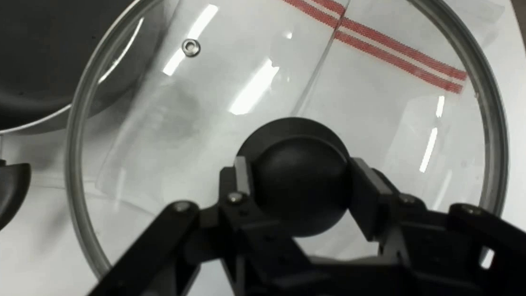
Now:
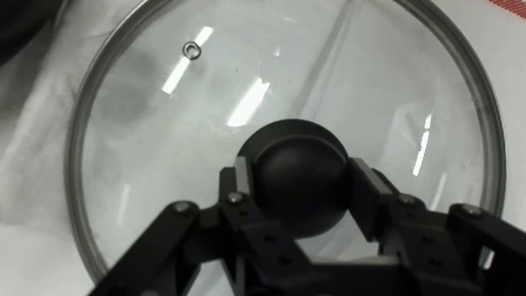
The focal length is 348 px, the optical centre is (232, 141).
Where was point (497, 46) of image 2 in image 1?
[413, 99]
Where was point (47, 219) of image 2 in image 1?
[131, 197]
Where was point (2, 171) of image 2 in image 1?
[105, 167]
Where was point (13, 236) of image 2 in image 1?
[110, 206]
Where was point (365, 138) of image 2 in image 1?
hidden
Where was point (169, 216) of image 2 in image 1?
on the gripper
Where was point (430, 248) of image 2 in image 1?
on the gripper
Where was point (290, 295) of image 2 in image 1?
on the gripper
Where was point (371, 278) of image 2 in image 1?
on the gripper
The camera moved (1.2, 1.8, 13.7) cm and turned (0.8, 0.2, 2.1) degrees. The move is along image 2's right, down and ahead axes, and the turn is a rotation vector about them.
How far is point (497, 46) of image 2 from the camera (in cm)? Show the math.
In image 1: (413, 99)
Lens distortion: small
Without the rotation = (413, 99) rotated by (-0.8, -0.2, -2.1) degrees = (410, 97)
Disparity in x = 410 − 497 = -87 px
Pixels from centre = 410 − 232 = 178 px
Depth = (focal length × move right − pixels from centre × move ahead) / disparity = (348 × 1.2 − 178 × 13.7) / (-87) = (417.6 − 2438.6) / (-87) = -2021 / (-87) = 23.2 cm
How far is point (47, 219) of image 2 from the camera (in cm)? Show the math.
In image 1: (131, 197)
Lens distortion: small
Without the rotation = (131, 197) rotated by (-0.8, -0.2, -2.1) degrees = (132, 206)
Disparity in x = 132 − 47 = 85 px
Pixels from centre = 132 − 232 = -100 px
Depth = (focal length × move right − pixels from centre × move ahead) / disparity = (348 × 1.2 − (-100) × 13.7) / 85 = (417.6 − (-1370)) / 85 = 1787.6 / 85 = 21.0 cm
